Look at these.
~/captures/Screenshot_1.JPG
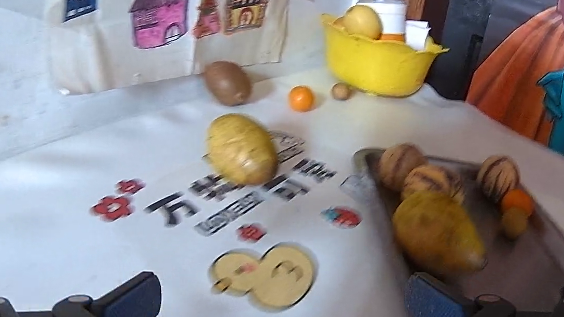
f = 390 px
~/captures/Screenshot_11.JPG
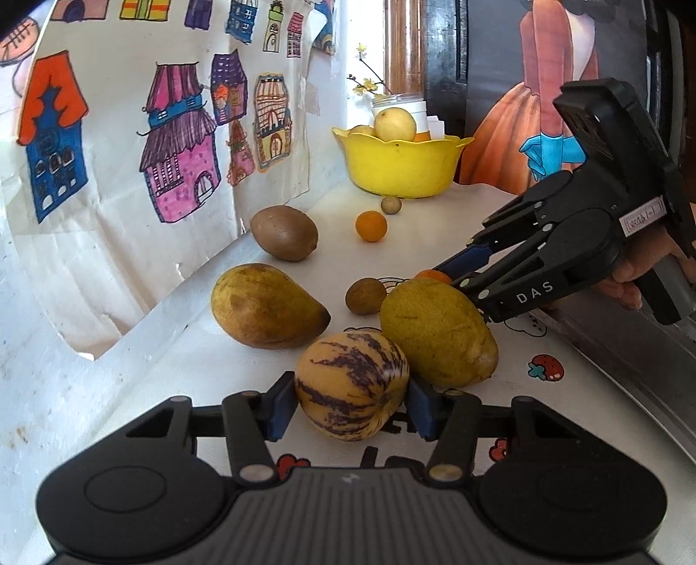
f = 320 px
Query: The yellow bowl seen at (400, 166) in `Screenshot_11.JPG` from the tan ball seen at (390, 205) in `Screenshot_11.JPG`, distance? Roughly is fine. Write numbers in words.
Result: Six centimetres
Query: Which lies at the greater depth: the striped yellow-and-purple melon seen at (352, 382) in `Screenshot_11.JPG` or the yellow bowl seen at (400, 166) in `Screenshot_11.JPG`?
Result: The yellow bowl
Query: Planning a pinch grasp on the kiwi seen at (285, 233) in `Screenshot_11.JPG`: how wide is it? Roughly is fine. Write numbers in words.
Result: Six centimetres
